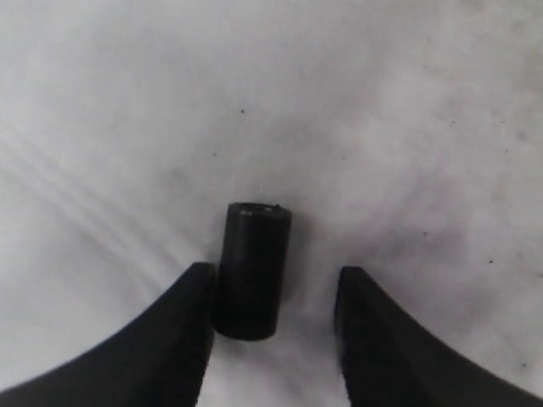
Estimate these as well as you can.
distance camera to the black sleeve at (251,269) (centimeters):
10
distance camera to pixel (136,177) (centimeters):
12
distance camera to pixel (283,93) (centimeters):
11
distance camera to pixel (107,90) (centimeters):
11
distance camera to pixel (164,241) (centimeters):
12
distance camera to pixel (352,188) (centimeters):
12
